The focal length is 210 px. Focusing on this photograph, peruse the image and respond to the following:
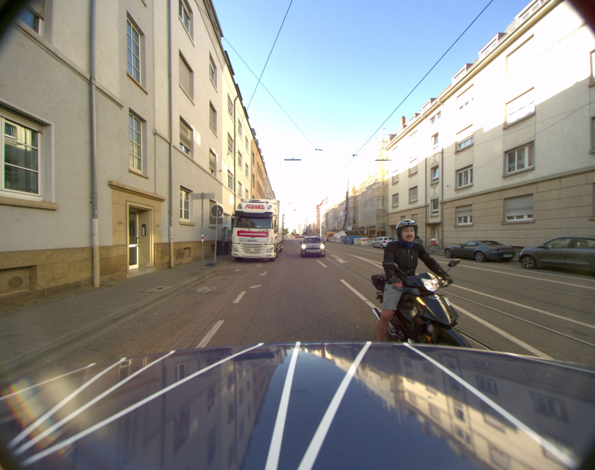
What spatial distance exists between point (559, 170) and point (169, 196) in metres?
20.1

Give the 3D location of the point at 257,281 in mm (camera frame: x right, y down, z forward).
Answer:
(-1528, 1620, 7721)

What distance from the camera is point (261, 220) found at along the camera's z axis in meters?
11.7

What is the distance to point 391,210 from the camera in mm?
30015

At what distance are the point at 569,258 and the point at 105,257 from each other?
16287 mm

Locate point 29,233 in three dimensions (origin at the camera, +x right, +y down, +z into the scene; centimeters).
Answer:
(-545, -7, 423)

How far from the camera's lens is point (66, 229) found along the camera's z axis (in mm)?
4935

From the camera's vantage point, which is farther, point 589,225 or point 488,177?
point 488,177

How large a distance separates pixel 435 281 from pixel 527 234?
16433mm

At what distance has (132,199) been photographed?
275 inches

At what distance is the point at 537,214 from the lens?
12.5m

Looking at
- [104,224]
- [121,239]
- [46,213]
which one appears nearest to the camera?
[46,213]

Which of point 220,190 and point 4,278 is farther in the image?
point 220,190

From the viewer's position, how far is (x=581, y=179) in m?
10.5

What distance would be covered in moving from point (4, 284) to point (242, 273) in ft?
20.1

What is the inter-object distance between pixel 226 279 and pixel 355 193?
4194 cm

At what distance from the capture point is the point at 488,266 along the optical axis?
11.4 metres

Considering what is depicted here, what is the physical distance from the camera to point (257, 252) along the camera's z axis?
37.6 ft

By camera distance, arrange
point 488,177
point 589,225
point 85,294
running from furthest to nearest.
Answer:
point 488,177 > point 589,225 > point 85,294

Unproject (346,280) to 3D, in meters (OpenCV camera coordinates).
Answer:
(1.73, 1.55, 7.47)

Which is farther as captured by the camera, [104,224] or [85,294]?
[104,224]

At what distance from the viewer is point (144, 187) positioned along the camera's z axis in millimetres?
7694

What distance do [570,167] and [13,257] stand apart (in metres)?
21.3
